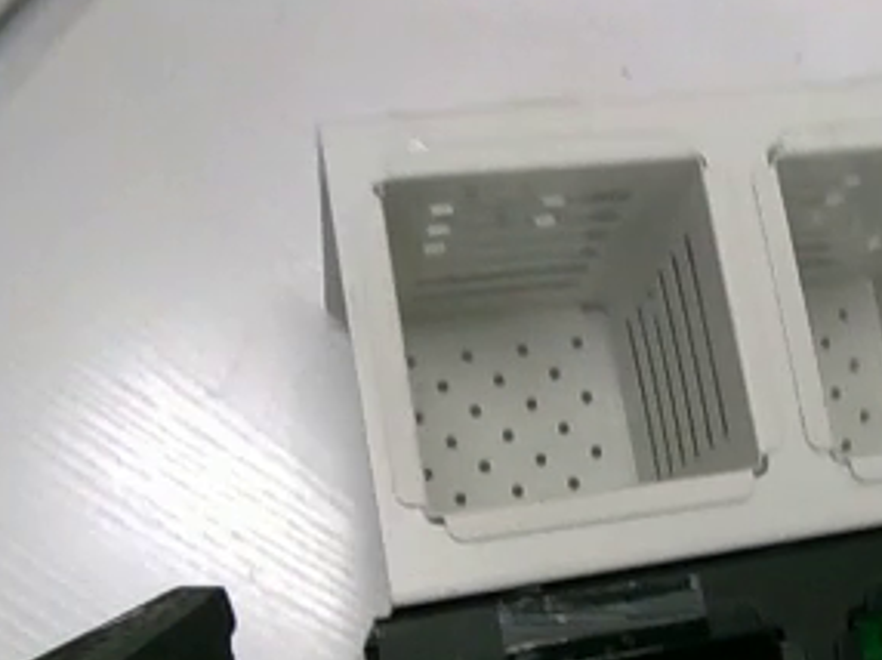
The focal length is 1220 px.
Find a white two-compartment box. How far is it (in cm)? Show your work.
Location: (695, 325)
Opposite edges: (697, 97), (771, 541)
Size in pixels = √((771 − 697)² + (541 − 97)²) = 450 px
Actual size ≈ 10.4 cm
Distance from the camera = focal length × actual size ÷ size in pixels = 1220 × 10.4 ÷ 450 = 28.2 cm
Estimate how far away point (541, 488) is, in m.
0.364
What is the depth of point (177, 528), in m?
0.364
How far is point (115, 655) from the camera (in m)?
0.118
